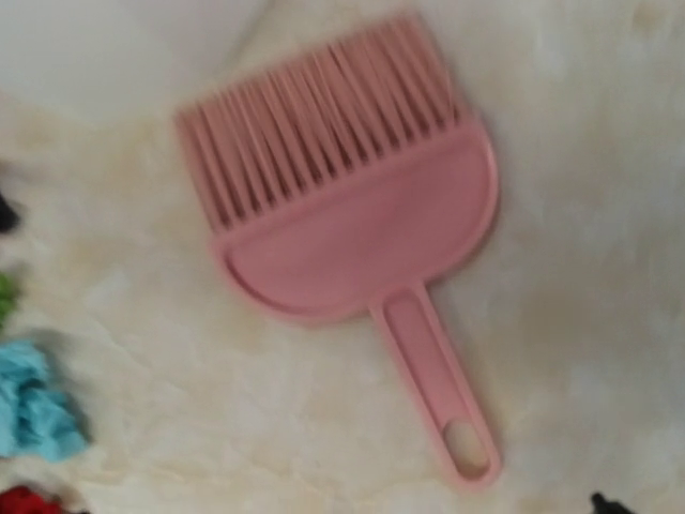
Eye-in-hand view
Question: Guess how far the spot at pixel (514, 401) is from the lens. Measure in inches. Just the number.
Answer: 7.8

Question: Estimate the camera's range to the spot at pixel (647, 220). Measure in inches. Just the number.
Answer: 8.0

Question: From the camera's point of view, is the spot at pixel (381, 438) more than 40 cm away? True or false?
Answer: false

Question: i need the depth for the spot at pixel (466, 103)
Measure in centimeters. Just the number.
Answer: 22.2

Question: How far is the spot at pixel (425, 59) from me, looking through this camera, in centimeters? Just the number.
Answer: 22.7

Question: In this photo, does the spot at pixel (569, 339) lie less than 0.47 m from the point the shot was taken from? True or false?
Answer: true

